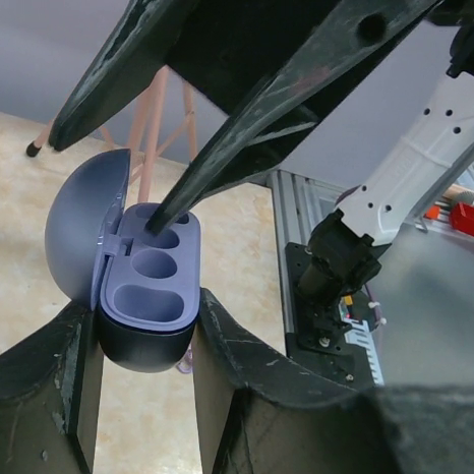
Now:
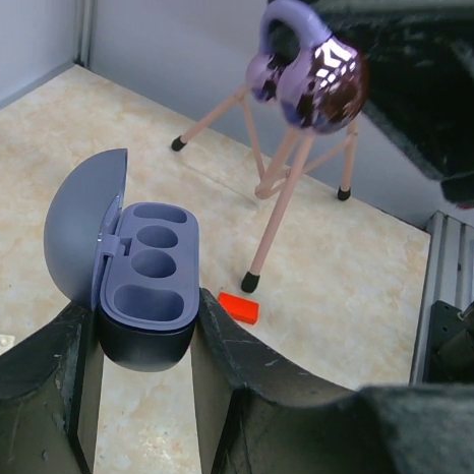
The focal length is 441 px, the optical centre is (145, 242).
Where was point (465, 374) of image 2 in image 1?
[321, 297]
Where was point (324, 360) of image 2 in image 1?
hidden
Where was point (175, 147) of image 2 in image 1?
[30, 154]
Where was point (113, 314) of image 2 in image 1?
moved
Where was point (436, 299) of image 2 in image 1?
[287, 241]
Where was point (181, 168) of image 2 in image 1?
[41, 172]
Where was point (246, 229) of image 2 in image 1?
hidden
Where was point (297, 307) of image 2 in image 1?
hidden
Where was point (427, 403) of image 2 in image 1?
on the gripper
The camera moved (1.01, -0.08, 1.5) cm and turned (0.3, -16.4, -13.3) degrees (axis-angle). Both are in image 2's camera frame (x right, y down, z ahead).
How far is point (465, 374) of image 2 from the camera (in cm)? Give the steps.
Same point in image 1: (321, 297)
Lens distortion: too large to triangulate
Depth by eye ≈ 50.2 cm
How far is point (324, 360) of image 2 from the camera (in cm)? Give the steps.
Same point in image 1: hidden, so can't triangulate
Depth by eye ≈ 52.2 cm
